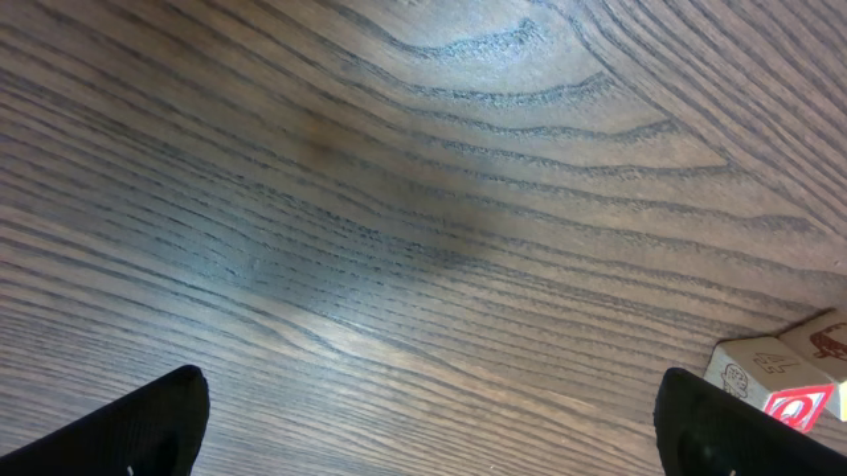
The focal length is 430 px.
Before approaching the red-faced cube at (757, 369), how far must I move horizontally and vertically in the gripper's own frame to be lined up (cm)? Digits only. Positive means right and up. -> (14.4, -5.9)
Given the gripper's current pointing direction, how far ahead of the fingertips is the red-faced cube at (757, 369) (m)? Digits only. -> 0.069
